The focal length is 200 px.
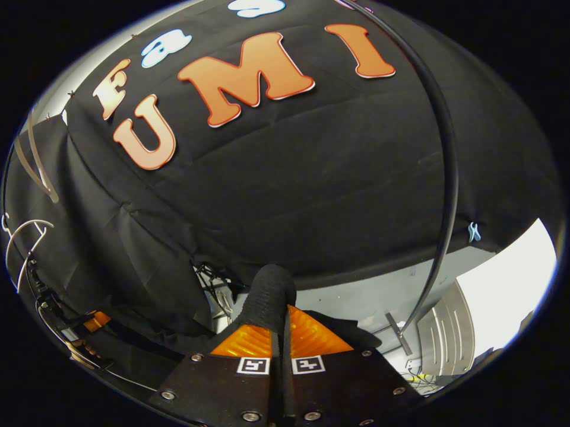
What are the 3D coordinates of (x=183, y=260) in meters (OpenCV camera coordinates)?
(-0.620, 0.322, 1.006)

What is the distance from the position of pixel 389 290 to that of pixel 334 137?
1.000 metres

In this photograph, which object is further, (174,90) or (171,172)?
(171,172)

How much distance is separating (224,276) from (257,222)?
0.560m

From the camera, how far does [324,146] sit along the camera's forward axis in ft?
2.028

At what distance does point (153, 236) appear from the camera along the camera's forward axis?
2.902 feet

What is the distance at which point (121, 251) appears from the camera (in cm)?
73.3

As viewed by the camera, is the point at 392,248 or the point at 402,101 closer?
the point at 402,101

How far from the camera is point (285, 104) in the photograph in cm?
52.8

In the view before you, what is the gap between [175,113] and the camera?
523 mm

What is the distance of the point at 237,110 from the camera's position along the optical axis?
21.03 inches

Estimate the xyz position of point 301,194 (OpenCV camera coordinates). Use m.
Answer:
(0.068, -0.084, 0.746)

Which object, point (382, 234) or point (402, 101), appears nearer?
point (402, 101)

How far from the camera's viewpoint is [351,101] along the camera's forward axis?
512 millimetres

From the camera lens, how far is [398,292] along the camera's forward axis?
894 millimetres

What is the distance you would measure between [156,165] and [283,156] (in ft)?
1.764

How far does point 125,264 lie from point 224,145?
902mm

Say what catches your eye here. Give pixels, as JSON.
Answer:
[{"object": "black curved pole", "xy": [447, 178]}]
